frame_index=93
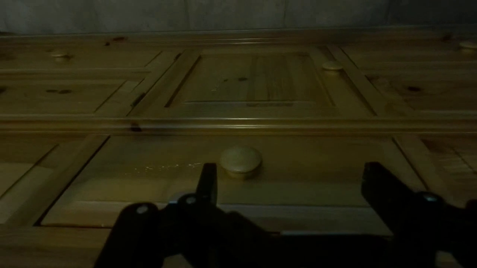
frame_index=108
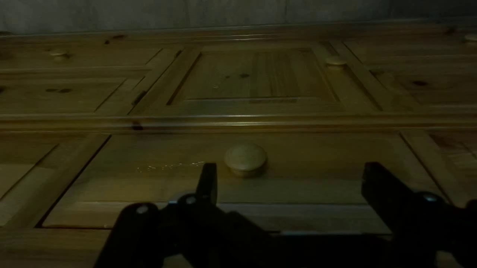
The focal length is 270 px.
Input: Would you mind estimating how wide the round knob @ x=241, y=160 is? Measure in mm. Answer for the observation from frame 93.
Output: 47 mm
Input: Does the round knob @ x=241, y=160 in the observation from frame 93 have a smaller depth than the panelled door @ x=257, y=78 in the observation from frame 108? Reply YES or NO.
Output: YES
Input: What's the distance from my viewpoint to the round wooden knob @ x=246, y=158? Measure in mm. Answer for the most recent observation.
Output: 288 mm
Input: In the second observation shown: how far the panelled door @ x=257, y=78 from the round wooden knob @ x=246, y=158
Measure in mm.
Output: 278 mm
